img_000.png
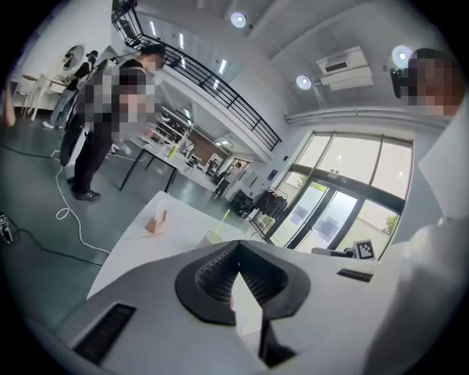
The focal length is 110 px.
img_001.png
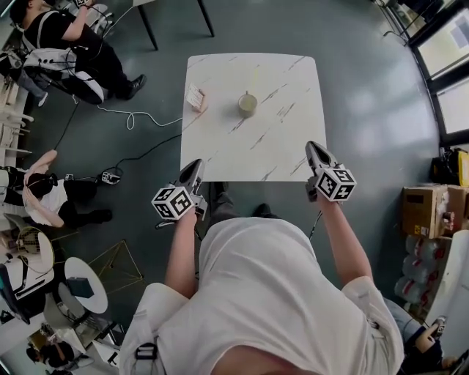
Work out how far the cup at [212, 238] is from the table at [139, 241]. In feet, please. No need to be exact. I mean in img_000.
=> 1
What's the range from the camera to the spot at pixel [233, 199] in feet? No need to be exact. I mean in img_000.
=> 15
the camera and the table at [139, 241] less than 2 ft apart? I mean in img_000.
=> yep
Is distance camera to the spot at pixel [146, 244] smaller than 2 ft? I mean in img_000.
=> yep
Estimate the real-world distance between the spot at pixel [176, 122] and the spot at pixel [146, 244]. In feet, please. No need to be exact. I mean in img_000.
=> 14
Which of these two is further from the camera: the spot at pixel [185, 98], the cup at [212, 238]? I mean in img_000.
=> spot at pixel [185, 98]
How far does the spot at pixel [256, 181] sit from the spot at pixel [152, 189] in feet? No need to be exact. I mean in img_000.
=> 12
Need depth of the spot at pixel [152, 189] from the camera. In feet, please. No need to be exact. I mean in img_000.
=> 6
